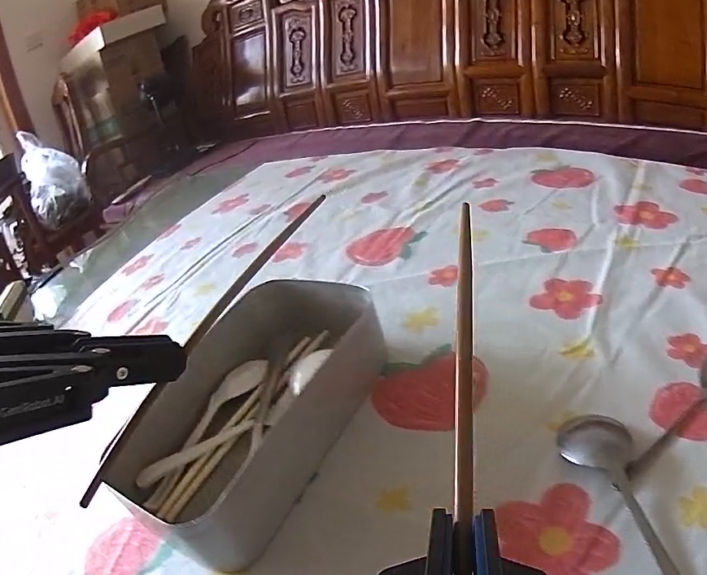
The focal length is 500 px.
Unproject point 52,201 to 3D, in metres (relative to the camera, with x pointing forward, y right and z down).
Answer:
(1.723, -1.203, -0.404)

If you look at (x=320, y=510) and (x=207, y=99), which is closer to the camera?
(x=320, y=510)

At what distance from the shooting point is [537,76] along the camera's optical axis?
1.193 metres

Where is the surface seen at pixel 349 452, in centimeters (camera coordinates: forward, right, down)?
(30.4, -0.4, 10.2)

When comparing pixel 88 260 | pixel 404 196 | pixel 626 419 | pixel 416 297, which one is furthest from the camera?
pixel 88 260

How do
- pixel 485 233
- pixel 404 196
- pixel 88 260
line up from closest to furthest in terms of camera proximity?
pixel 485 233 → pixel 404 196 → pixel 88 260

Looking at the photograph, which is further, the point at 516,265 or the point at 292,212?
the point at 292,212

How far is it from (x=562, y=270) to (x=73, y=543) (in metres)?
0.459

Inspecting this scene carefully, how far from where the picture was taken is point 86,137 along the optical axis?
180.3cm

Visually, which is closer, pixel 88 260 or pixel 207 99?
pixel 88 260

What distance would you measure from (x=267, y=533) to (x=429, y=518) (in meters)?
0.094

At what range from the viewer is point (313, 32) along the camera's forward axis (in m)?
1.570

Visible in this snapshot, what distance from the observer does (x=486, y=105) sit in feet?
4.320

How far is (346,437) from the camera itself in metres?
0.315

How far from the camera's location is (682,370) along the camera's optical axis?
0.911 feet

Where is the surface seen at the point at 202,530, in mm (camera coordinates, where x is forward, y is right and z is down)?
(227, -82, 117)

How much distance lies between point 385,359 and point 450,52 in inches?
48.55

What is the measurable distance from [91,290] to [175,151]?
4.507 feet

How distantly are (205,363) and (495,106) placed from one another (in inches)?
47.12

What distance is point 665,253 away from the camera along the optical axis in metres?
0.393

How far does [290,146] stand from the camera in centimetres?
153.0

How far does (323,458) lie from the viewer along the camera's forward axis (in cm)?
30.4

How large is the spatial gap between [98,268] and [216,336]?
55.8cm
